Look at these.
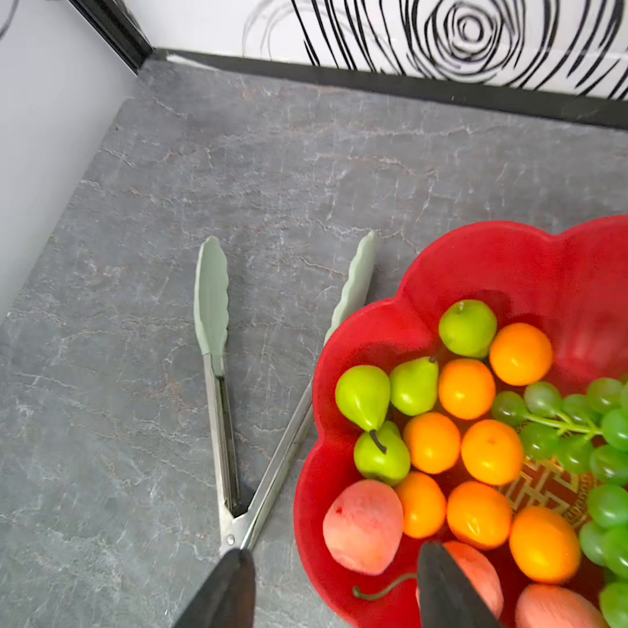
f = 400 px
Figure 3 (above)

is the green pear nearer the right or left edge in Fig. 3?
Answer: right
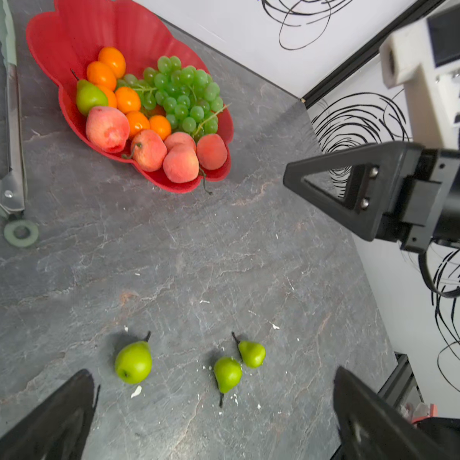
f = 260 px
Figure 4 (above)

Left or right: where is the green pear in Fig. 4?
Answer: left
